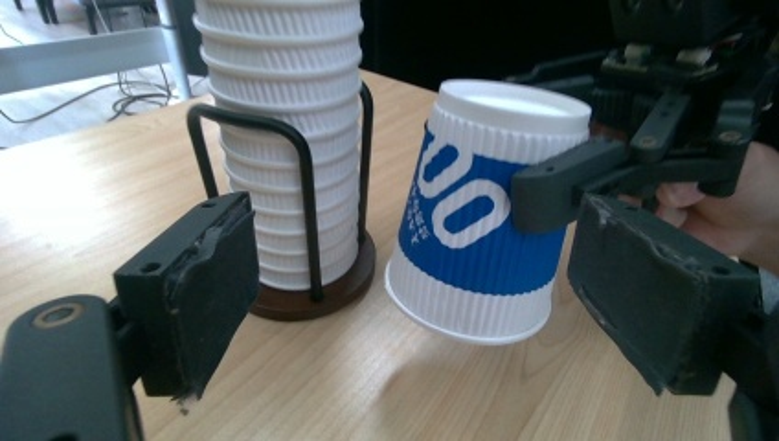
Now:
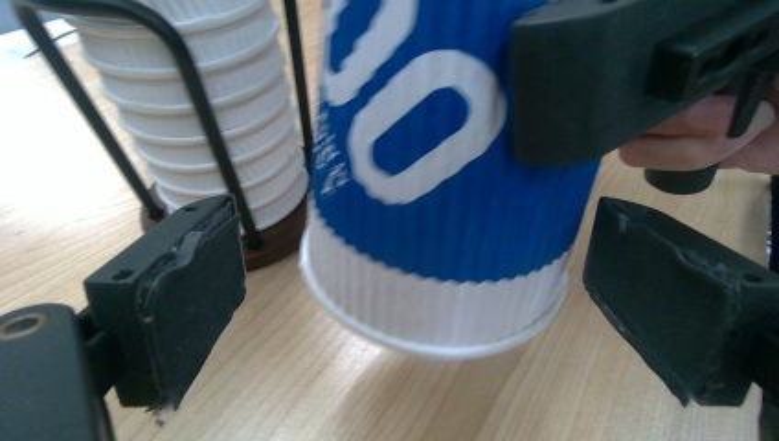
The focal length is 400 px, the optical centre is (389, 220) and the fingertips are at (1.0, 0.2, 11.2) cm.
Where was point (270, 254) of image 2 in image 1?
[328, 307]
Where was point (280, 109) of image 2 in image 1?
[350, 195]
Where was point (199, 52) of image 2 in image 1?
[313, 154]
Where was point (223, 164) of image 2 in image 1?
[310, 231]
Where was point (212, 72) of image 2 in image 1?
[317, 166]
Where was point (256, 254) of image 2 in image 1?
[317, 306]
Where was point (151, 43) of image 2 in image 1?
[282, 146]
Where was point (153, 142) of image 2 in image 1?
[261, 211]
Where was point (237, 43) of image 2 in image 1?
[335, 148]
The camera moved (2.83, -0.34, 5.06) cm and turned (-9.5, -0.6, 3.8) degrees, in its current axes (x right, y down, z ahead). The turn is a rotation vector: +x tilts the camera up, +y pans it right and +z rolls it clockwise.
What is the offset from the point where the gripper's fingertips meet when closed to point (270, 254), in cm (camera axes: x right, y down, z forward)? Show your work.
Match in image 1: (328, 307)
Lens distortion: small
With the camera's turn undone = (328, 307) rotated by (9.5, 0.6, -3.8) degrees = (337, 243)
Shift in x = 337 - 270 = 67 px
Pixels from centre = 337 - 389 = -52 px
Depth = (focal length * move right - pixels from centre * move ahead) / shift = (400 * 2.83 - (-52) * 5.06) / 67 = (1132 - (-263.12)) / 67 = 1395.12 / 67 = 20.8 cm
Right of the camera = (x - centre x) * depth / focal length = (270 - 389) * 20.8 / 400 = -6.2 cm
Down from the camera = (y - centre y) * depth / focal length = (254 - 220) * 20.8 / 400 = 1.8 cm
Offset = (right, down, depth) - fingertips = (-6.2, 1.8, 20.8) - (1.0, 0.2, 11.2) = (-7.2, 1.6, 9.6) cm
Is that point where the fingertips would close? no
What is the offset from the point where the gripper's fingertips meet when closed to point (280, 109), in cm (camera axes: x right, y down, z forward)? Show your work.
Match in image 1: (350, 195)
Lens distortion: small
With the camera's turn undone = (350, 195) rotated by (9.5, 0.6, -3.8) degrees = (350, 130)
Shift in x = 350 - 280 = 70 px
Pixels from centre = 350 - 389 = -39 px
Depth = (focal length * move right - pixels from centre * move ahead) / shift = (400 * 2.83 - (-39) * 5.06) / 70 = (1132 - (-197.34)) / 70 = 1329.34 / 70 = 19.0 cm
Right of the camera = (x - centre x) * depth / focal length = (280 - 389) * 19.0 / 400 = -5.2 cm
Down from the camera = (y - centre y) * depth / focal length = (109 - 220) * 19.0 / 400 = -5.3 cm
Offset = (right, down, depth) - fingertips = (-5.2, -5.3, 19.0) - (1.0, 0.2, 11.2) = (-6.2, -5.5, 7.8) cm
Is that point where the fingertips would close? no
